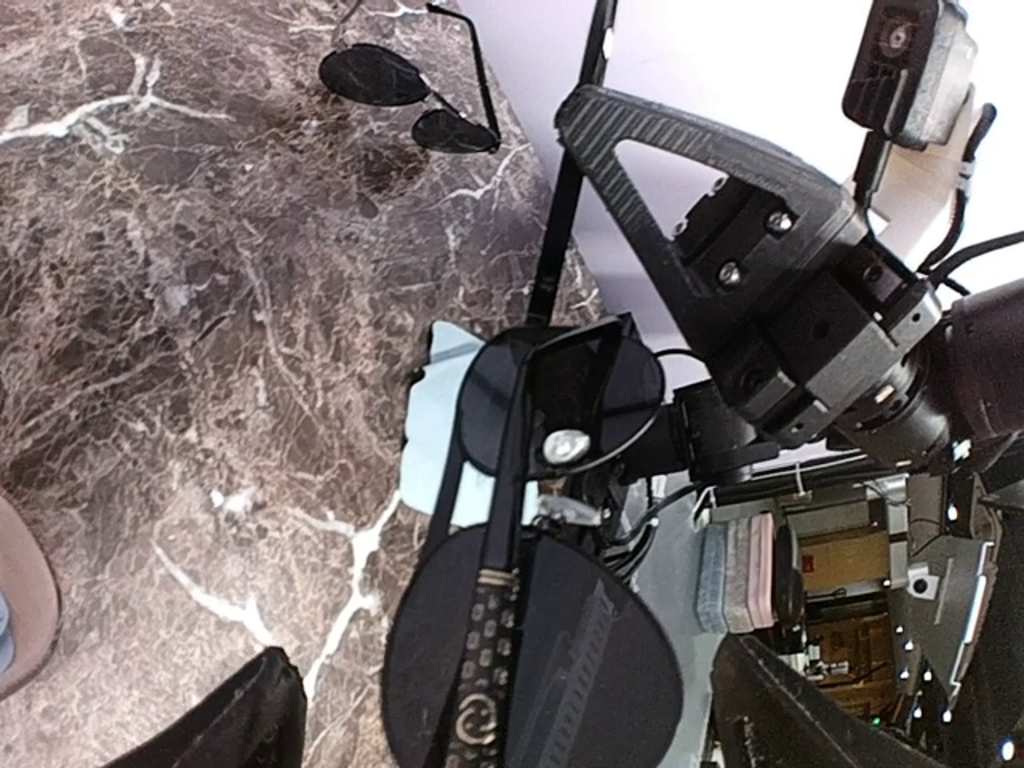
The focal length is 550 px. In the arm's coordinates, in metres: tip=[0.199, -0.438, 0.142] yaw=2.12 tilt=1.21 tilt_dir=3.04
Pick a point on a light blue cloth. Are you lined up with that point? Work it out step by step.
Light blue cloth: pixel (453, 348)
Spot straight below the gripper: (511, 677)
Gap right in the picture ≈ 0.136 m (as if seen from straight overhead; perspective puts the point's pixel left of the landing spot)
Gap up in the picture ≈ 0.167 m
Picture right, in the arm's axes = (cos(yaw), sin(yaw)) = (cos(2.12), sin(2.12)) = (-0.522, 0.853)
Picture up, in the arm's axes = (-sin(yaw), cos(yaw)) = (-0.853, -0.522)
Move = gap right × picture right + gap up × picture up = 0.136 × (-0.522, 0.853) + 0.167 × (-0.853, -0.522) = (-0.213, 0.029) m
Goal = tip + move = (0.199, -0.438) + (-0.213, 0.029) = (-0.014, -0.409) m
Length of the move = √((-0.213)² + 0.029²) = 0.215 m
Lined up (within 0.02 m)? 0.215 ≥ 0.02, so no
